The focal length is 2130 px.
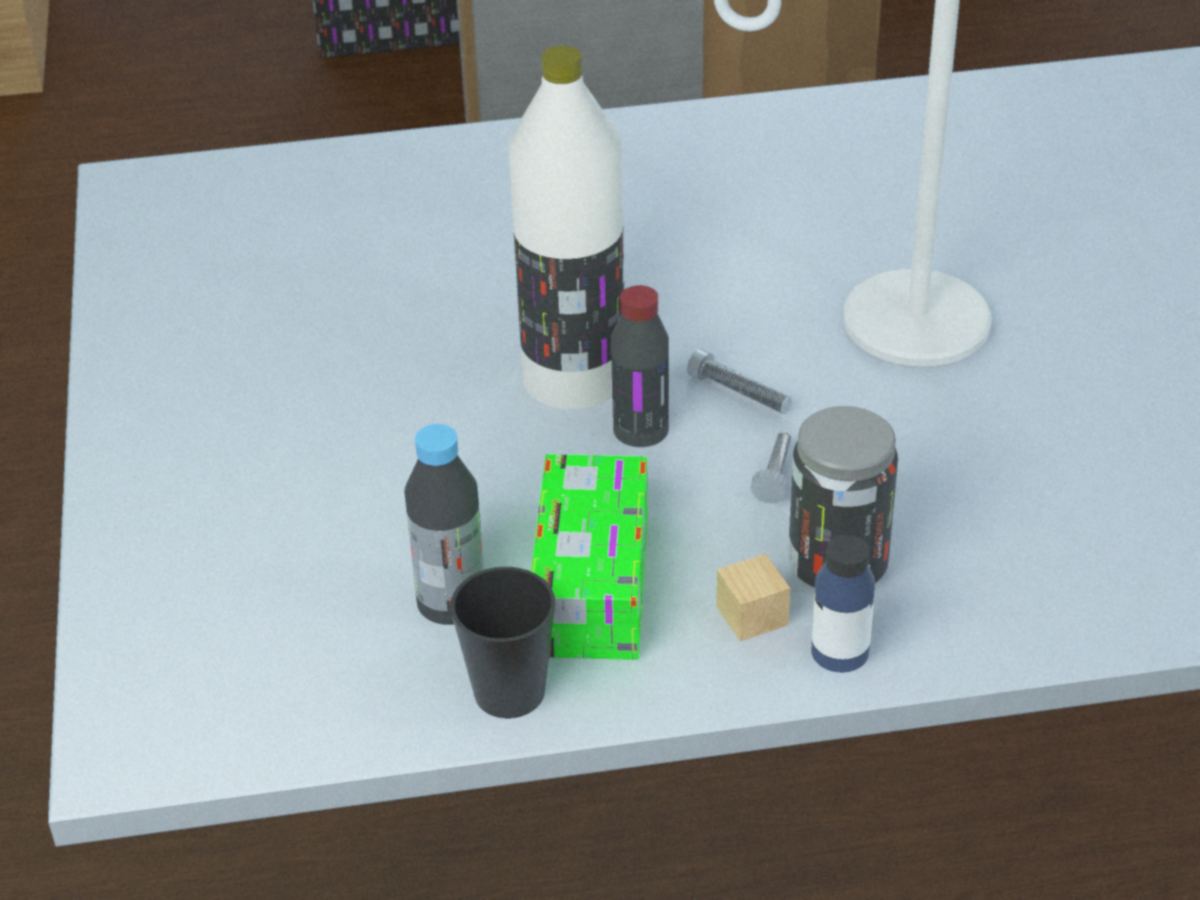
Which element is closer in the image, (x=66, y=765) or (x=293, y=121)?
(x=66, y=765)

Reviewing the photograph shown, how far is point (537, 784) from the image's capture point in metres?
2.625

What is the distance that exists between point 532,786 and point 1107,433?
110.4cm

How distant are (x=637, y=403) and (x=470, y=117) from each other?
1.495 metres

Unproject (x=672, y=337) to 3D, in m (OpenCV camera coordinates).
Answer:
(0.063, -0.097, 1.842)

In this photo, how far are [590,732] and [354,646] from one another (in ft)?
0.641

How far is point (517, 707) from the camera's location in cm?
150.9

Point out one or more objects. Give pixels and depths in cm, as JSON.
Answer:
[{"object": "block", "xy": [753, 597], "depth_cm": 154.7}]

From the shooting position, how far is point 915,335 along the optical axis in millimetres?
1815

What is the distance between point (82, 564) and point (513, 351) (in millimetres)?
413

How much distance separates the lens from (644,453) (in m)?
1.729

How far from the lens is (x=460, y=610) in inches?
58.76

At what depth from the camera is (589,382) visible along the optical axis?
5.765ft

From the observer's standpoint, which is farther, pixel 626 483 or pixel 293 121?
pixel 293 121

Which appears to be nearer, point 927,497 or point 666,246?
point 927,497

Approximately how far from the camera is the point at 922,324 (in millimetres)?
1826

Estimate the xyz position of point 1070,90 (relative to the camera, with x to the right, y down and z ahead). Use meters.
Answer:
(0.470, -0.359, 2.126)

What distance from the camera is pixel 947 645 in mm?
1562
